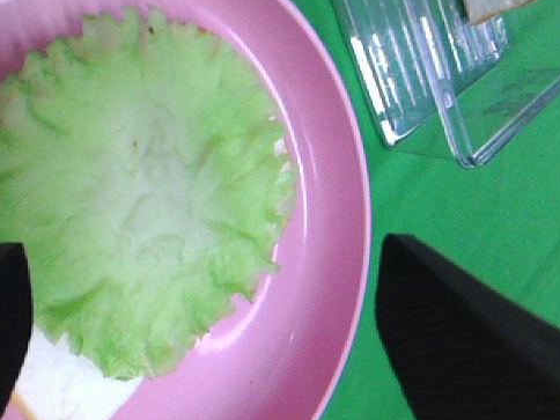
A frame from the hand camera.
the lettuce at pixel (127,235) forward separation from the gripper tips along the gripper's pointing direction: 0.058 m
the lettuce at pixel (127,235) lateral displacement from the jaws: 0.023 m left
